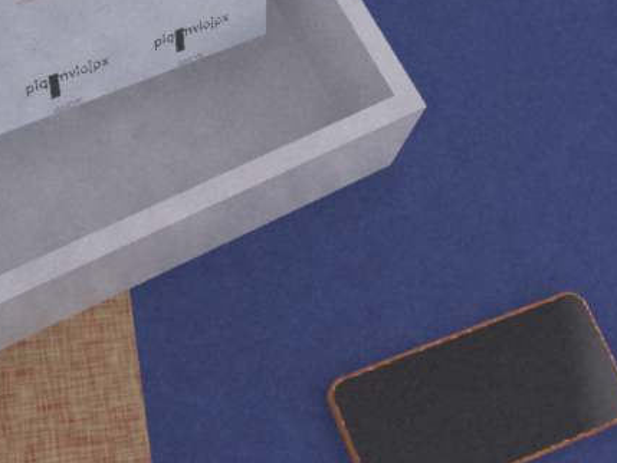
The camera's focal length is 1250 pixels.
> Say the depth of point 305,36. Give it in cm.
Around 66.1 cm.
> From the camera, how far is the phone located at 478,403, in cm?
Depth: 62.1 cm.
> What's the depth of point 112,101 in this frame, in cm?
Its depth is about 64.5 cm.
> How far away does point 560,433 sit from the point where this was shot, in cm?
Depth: 62.3 cm.
